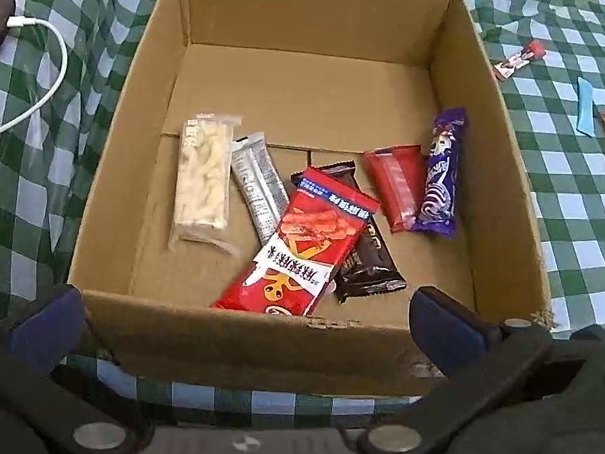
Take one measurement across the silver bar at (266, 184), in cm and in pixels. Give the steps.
True span: about 3.4 cm
Opposite edges: (242, 195), (281, 179)
Apparent span = sqrt((281 - 242)^2 + (195 - 179)^2) = 42 px
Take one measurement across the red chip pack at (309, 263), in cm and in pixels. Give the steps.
True span: about 5.4 cm
Opposite edges: (271, 238), (332, 278)
Apparent span = sqrt((332 - 271)^2 + (278 - 238)^2) = 73 px
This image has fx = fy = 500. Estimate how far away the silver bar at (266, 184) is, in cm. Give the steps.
Distance = focal length * true span / apparent span = 500 * 3.4 / 42 = 40.5 cm
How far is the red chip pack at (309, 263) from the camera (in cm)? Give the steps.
Distance = focal length * true span / apparent span = 500 * 5.4 / 73 = 37.0 cm
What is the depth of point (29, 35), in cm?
38.9
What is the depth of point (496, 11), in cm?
61.8
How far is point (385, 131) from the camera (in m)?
0.466
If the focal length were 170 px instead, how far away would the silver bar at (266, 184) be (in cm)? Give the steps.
Distance = focal length * true span / apparent span = 170 * 3.4 / 42 = 13.8 cm
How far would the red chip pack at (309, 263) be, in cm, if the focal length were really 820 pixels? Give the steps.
Distance = focal length * true span / apparent span = 820 * 5.4 / 73 = 60.7 cm
